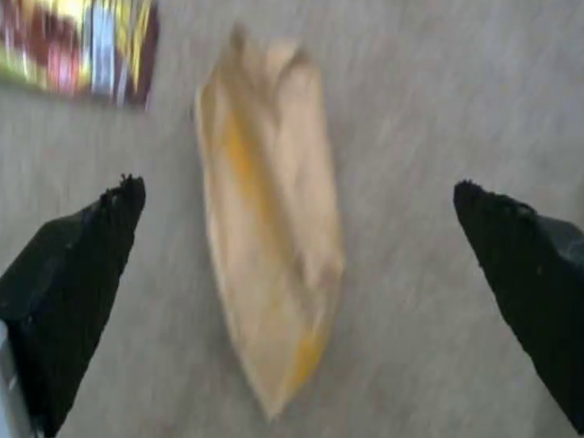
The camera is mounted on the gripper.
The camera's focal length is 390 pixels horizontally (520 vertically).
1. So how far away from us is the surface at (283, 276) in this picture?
Roughly 0.226 m from the viewpoint.
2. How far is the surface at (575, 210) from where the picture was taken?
0.334 m or so.
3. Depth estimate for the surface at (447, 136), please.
Approximately 0.326 m.
